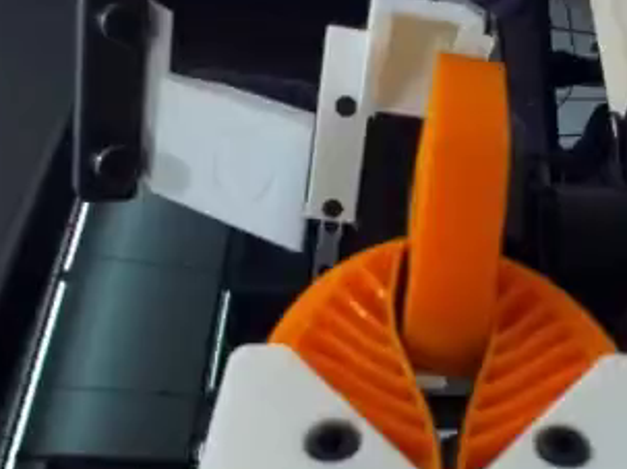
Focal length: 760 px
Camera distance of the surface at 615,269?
I'd estimate 41.2 centimetres.
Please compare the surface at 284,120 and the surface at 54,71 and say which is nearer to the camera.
The surface at 284,120 is the nearer one.
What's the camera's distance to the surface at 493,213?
That's 13.9 centimetres.
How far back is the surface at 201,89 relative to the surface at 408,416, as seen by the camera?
by 22.0 centimetres
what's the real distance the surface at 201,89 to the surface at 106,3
It comes to 5.9 centimetres.
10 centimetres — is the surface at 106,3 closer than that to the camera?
No
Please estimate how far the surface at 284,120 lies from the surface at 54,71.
About 246.3 centimetres, straight-line.
